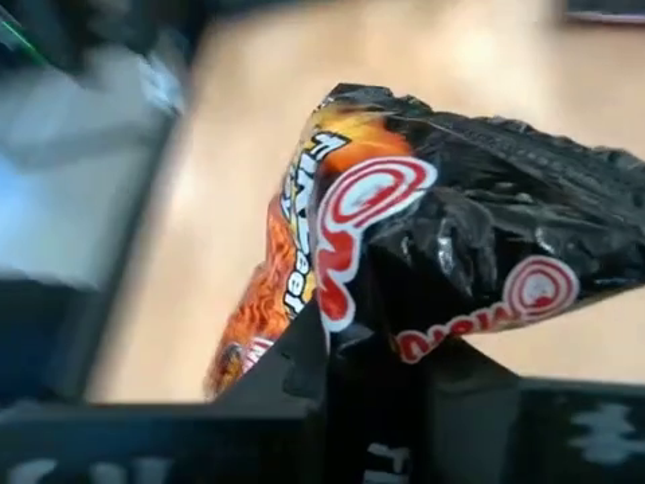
Q: How far into the scene is pixel (163, 194), counting from the camera?
A: 29.1 cm.
Q: What distance is pixel (260, 129) from the camera at?
A: 29.9 cm.
Q: Is pixel (207, 350) more remote from the camera than pixel (450, 358)? True or false?
A: True.
Q: Estimate depth: pixel (121, 261).
A: 26.5 cm.
Q: Compare the depth of pixel (208, 167) and pixel (339, 320); which is closer to the camera?
A: Pixel (339, 320).
Q: What is the Euclidean distance between pixel (121, 261) and pixel (208, 167)?
A: 8.4 cm.
Q: If I drew a straight line from pixel (163, 194) to pixel (207, 350), how long would it be?
A: 12.7 cm.
